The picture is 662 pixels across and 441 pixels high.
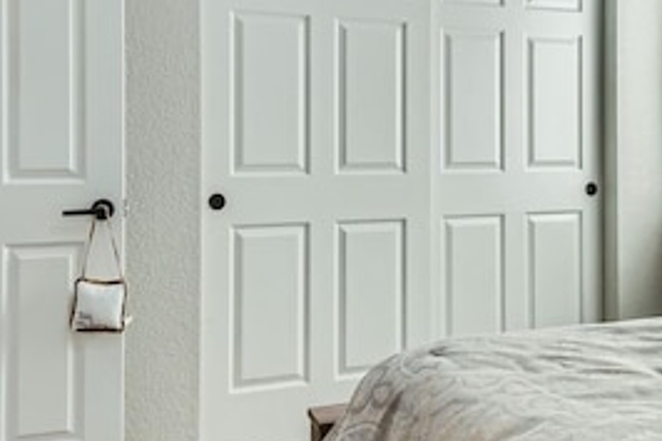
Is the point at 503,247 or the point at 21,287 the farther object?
the point at 503,247

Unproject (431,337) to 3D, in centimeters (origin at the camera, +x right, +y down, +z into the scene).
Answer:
(43, 48, 316)

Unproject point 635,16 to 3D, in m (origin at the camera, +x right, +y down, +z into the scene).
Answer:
(1.42, -0.95, 3.32)

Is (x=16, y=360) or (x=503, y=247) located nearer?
(x=16, y=360)

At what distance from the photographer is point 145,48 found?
8.56 ft

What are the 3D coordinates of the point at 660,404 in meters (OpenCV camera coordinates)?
(0.53, 0.29, 1.20)

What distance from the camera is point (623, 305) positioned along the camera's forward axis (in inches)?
136

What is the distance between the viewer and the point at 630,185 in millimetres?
3384

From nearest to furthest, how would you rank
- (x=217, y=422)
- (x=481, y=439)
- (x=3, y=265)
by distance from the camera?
(x=481, y=439)
(x=3, y=265)
(x=217, y=422)

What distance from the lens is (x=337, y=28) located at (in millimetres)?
2884

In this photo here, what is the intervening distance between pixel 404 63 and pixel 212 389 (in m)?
1.47

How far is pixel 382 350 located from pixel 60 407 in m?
1.24

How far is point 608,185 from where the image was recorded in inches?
134

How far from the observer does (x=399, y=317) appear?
10.2 feet

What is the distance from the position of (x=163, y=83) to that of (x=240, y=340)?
1004 mm

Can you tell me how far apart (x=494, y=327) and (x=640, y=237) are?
0.84 metres

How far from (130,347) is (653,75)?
8.43 ft

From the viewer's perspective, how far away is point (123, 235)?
8.04ft

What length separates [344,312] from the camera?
303 centimetres

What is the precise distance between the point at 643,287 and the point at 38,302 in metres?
2.61

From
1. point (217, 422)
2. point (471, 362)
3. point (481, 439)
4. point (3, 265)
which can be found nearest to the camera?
point (481, 439)

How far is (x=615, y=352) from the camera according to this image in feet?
4.87

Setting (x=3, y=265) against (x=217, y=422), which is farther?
(x=217, y=422)
